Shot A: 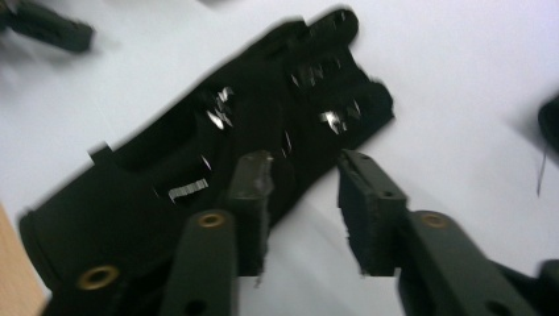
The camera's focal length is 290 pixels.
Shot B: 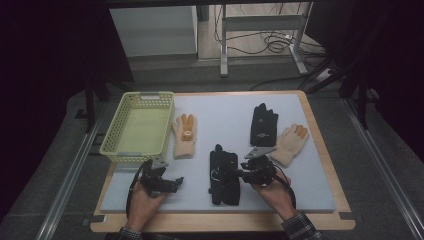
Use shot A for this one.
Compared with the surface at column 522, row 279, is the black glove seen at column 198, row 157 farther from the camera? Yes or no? Yes.
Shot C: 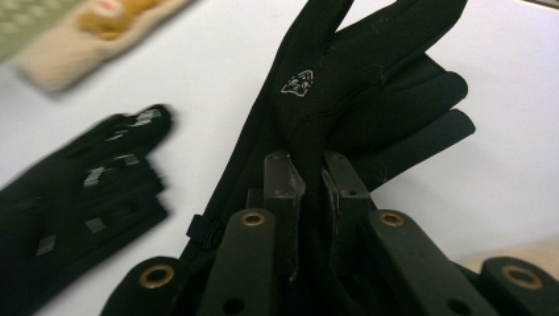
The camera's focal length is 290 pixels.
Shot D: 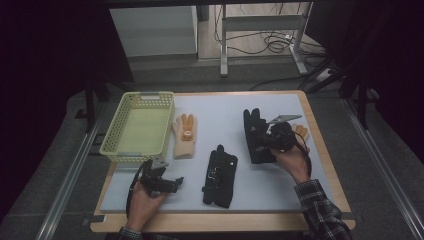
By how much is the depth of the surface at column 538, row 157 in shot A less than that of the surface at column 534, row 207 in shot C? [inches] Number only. 1.1
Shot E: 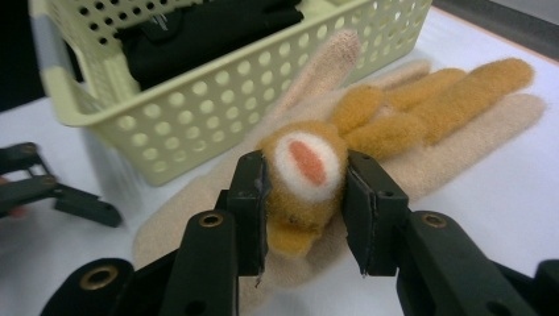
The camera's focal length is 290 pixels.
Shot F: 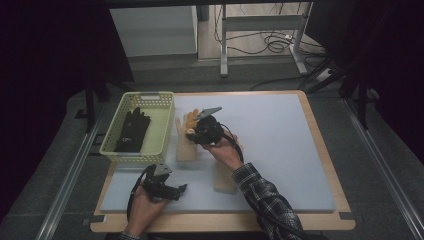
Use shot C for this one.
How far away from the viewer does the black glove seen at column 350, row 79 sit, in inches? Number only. 4.4
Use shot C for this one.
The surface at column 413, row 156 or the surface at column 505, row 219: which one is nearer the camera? surface at column 413, row 156
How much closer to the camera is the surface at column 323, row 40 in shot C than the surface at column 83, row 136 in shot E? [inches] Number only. 5.3
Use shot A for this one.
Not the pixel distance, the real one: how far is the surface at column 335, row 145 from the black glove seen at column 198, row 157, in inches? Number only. 2.8
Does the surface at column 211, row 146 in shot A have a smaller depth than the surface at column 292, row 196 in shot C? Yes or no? No.
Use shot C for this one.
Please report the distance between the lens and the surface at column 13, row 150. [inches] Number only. 8.5
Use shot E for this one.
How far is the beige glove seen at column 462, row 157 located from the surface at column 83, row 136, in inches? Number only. 10.9
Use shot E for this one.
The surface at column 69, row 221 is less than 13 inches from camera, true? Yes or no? Yes.
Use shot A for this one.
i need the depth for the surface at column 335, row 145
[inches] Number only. 5.8
